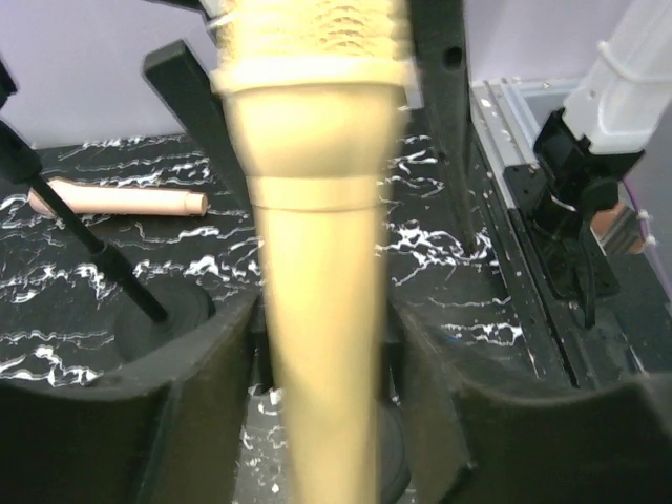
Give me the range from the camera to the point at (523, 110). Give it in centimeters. Estimated at 62 centimeters.
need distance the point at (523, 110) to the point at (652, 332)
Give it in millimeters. About 364 millimeters, straight-line.
